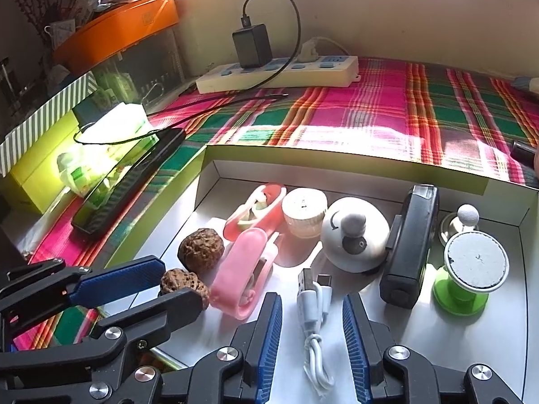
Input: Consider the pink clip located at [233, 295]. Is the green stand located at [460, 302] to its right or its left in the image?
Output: Right
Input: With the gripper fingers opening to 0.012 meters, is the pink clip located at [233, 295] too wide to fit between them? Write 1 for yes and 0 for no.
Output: 1
